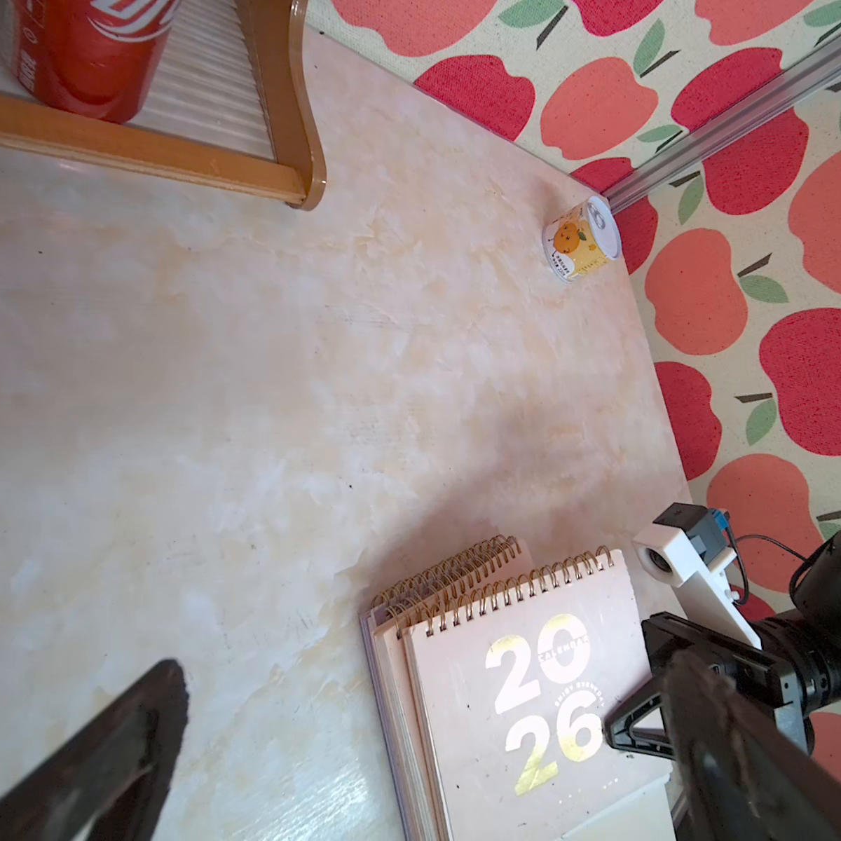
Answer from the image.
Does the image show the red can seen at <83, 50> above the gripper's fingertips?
Yes.

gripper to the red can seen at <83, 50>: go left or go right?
Left, judging by the image.

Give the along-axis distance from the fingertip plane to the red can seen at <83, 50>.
0.188 m along the approach axis.

